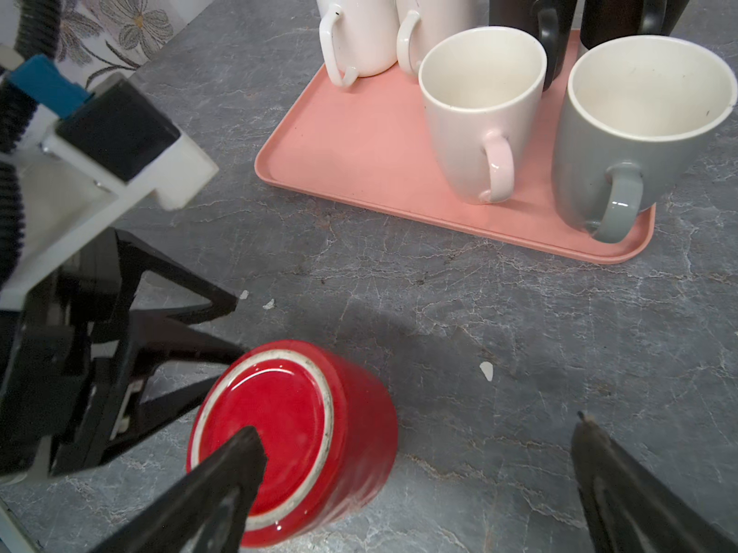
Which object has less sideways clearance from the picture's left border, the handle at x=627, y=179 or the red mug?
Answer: the red mug
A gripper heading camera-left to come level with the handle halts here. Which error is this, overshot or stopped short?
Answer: overshot
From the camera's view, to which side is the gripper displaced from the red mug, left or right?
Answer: right
